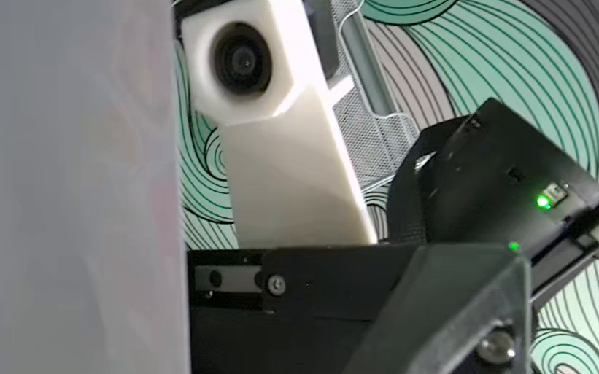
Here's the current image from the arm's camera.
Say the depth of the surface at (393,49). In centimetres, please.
76 centimetres
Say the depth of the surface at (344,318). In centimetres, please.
16 centimetres
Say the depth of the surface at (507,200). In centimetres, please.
22 centimetres
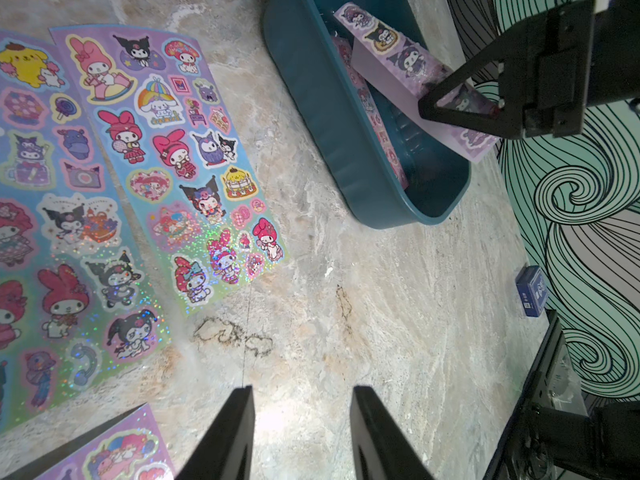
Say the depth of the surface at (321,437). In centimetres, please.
20 centimetres
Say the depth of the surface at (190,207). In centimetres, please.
17 centimetres
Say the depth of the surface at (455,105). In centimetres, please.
24 centimetres
